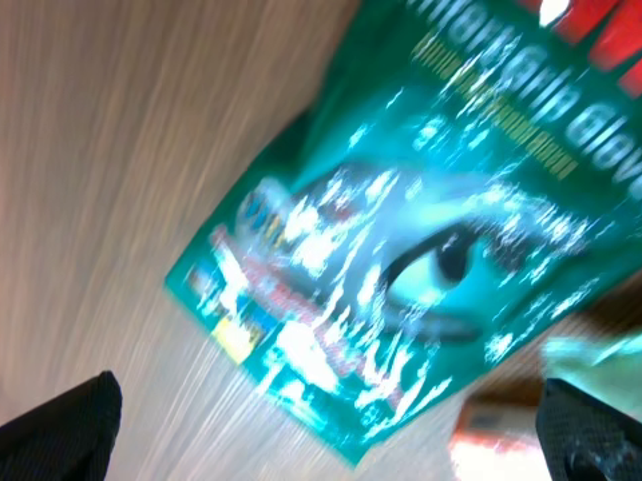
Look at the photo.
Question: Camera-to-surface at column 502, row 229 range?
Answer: 14.8 centimetres

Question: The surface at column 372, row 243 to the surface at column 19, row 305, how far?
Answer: 32.9 centimetres

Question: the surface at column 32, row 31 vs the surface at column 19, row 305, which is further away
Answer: the surface at column 19, row 305

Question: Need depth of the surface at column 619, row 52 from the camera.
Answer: 12.2 centimetres

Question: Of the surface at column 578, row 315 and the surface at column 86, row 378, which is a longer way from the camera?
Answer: the surface at column 86, row 378

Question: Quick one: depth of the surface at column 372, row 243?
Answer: 16.9 centimetres

